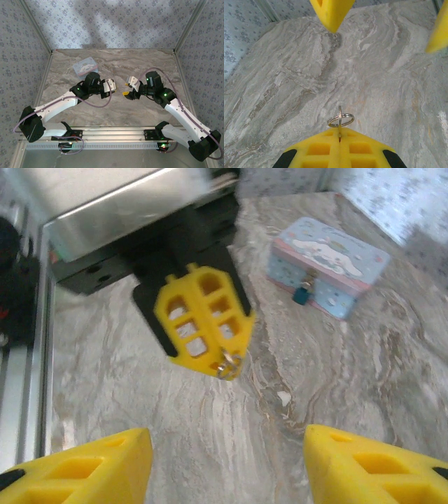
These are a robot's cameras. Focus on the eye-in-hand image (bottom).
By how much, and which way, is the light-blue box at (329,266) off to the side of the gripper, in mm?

right: 163

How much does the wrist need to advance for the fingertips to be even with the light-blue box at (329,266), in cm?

36.9

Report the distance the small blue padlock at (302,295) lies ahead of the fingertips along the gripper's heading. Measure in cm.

38.1

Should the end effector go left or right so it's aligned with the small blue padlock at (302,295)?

right

